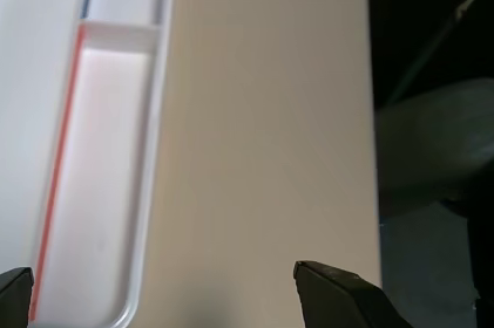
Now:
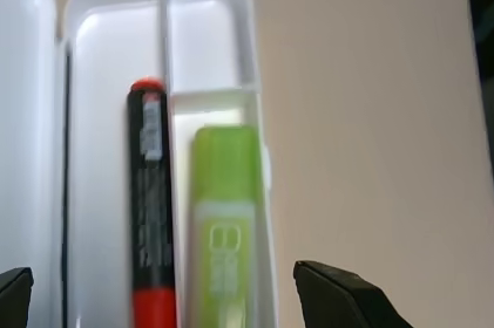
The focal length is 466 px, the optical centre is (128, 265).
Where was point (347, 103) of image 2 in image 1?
[248, 56]
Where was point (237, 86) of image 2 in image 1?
[150, 25]
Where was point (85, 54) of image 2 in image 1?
out of view
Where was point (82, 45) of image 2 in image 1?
out of view
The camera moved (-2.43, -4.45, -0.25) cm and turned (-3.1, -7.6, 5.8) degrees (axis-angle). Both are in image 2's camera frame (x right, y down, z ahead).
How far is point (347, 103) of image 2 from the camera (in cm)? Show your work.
Match in image 1: (248, 56)
Lens distortion: small
Corrected for the turn = (248, 56) rotated by (3.1, 7.6, -5.8) degrees = (296, 0)
Disparity in y = 0 - 103 = -103 px
Pixels from centre = 0 - 265 = -265 px
Depth = (focal length * move down - pixels from centre * move ahead) / disparity = (466 * (-4.45) - (-265) * (-0.25)) / (-103) = (-2073.7 - 66.25) / (-103) = -2139.95 / (-103) = 20.8 cm
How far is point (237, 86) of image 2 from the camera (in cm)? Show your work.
Match in image 1: (150, 25)
Lens distortion: small
Corrected for the turn = (150, 25) rotated by (3.1, 7.6, -5.8) degrees = (187, -15)
Disparity in y = -15 - 86 = -101 px
Pixels from centre = -15 - 265 = -280 px
Depth = (focal length * move down - pixels from centre * move ahead) / disparity = (466 * (-4.45) - (-280) * (-0.25)) / (-101) = (-2073.7 - 70) / (-101) = -2143.7 / (-101) = 21.2 cm
